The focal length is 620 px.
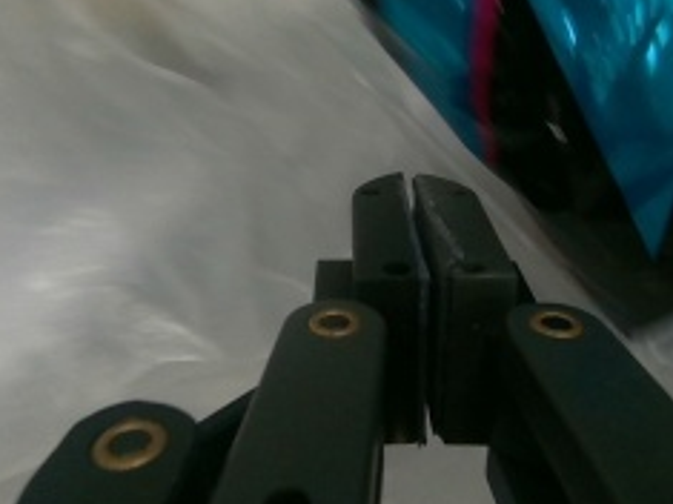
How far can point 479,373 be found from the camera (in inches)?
3.23

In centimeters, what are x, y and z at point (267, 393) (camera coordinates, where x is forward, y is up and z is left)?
(6.5, -1.5, 0.7)

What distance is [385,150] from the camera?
0.474ft

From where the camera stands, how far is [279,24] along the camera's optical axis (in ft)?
0.501

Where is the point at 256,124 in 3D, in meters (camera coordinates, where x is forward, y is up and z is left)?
(0.145, 0.030, 0.018)

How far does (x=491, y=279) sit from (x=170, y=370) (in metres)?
0.073

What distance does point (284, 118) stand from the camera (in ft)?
0.482

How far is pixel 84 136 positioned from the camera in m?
0.141

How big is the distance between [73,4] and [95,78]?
0.070 feet

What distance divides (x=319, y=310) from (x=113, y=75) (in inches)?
3.75

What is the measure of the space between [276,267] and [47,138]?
0.059m

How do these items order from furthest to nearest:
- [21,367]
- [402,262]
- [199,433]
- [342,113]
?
[342,113], [21,367], [402,262], [199,433]

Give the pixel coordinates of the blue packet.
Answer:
(617, 30)

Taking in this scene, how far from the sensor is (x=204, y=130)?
0.471 feet

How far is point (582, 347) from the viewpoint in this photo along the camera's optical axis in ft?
0.226

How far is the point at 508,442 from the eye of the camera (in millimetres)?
76

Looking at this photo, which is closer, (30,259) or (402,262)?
(402,262)

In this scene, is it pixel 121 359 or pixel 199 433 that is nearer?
pixel 199 433
